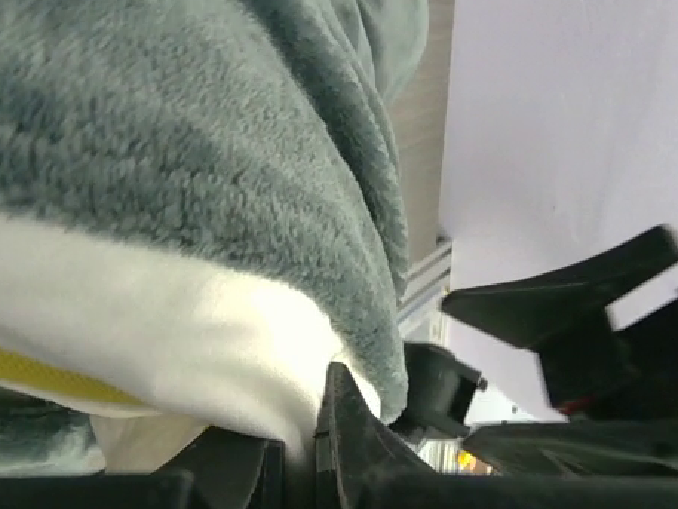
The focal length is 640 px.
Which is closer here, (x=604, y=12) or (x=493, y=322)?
(x=493, y=322)

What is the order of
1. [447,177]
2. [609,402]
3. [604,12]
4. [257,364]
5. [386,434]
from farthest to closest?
1. [447,177]
2. [604,12]
3. [609,402]
4. [257,364]
5. [386,434]

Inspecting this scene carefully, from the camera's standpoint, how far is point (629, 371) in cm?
32.6

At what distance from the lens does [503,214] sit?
840mm

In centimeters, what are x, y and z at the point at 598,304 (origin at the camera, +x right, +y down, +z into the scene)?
(13.7, 2.7, 34.3)

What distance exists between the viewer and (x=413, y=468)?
78mm

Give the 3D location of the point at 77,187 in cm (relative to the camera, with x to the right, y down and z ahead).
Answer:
(-4.5, -1.1, 10.9)

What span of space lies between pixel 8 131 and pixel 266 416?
6.4 cm

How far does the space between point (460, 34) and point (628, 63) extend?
192 millimetres

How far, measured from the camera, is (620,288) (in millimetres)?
335

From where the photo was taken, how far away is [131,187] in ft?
0.366

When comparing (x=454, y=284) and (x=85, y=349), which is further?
(x=454, y=284)

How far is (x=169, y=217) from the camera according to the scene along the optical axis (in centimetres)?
11.4

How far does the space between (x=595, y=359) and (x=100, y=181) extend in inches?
11.73

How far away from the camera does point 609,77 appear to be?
726mm

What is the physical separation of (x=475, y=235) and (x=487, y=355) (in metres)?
0.164

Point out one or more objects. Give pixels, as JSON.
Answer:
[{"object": "pillowcase", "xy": [52, 76]}]

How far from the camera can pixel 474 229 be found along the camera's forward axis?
2.857 ft
